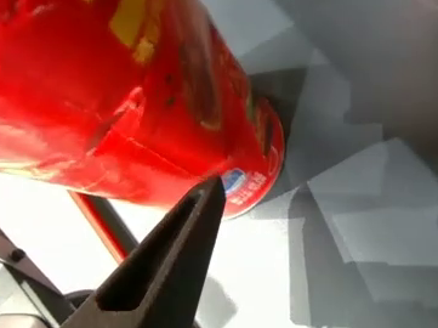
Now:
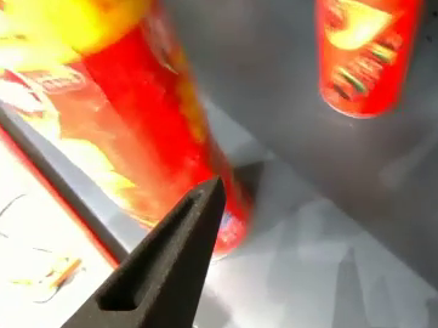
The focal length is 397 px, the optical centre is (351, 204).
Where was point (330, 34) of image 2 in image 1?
out of view
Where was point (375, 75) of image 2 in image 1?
out of view
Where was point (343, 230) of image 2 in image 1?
[422, 195]
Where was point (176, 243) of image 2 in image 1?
on the gripper
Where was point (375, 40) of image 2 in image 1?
out of view
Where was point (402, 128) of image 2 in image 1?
out of view
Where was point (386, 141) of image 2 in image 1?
out of view
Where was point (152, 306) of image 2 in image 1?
on the gripper
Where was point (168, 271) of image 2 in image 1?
on the gripper
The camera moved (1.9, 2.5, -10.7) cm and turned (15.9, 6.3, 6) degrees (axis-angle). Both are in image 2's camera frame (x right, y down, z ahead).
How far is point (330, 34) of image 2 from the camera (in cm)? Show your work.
In image 1: out of view, so can't triangulate
Depth by eye ≈ 27.1 cm
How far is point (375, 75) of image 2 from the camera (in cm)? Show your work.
In image 1: out of view, so can't triangulate
Depth by eye ≈ 28.8 cm
